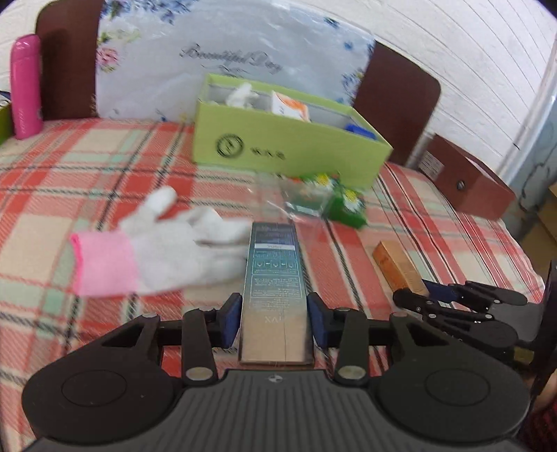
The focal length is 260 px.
* **farther from viewpoint the gold box located at <397, 264> vs the pink cuff located at <107, 264>:** The gold box
* **the long teal-to-tan box located at <274, 282> depth estimate:** 6 inches
* **front-most of the carton located at <285, 142>, point <326, 293>:** Point <326, 293>
* **depth margin point <395, 93> over point <274, 31>:** 4 inches
* **point <257, 311> distance from viewpoint:** 5 inches
* **distance camera to point <141, 139>:** 13 inches
* **nearer of point <169, 340> and point <389, 413>:** Point <389, 413>
